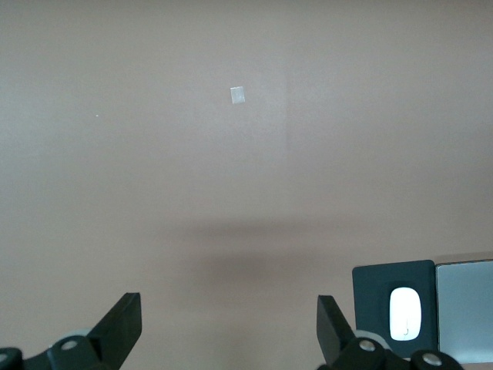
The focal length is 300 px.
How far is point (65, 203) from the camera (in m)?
0.61
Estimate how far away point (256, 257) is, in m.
0.60
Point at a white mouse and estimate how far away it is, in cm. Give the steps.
Position in the image: (404, 321)
Edges: (405, 287), (405, 340)
Apparent span = 340 - 287 = 53 px
Physical span ≈ 10.9 cm
Distance = focal length × physical span / apparent span = 300 × 10.9 / 53 = 61.7 cm
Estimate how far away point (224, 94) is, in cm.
56.5
